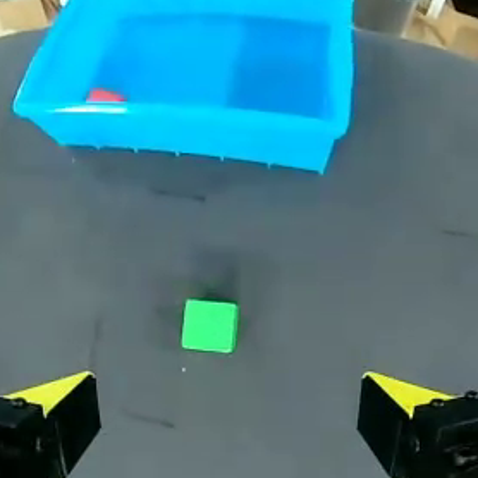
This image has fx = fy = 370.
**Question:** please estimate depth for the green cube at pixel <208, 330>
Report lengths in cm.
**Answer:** 20.6 centimetres

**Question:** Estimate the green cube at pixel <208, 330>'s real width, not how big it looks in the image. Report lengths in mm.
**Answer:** 31 millimetres

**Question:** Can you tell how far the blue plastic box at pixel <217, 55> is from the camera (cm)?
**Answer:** 27.4 centimetres

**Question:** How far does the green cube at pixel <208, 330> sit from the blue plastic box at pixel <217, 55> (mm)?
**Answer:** 221 millimetres

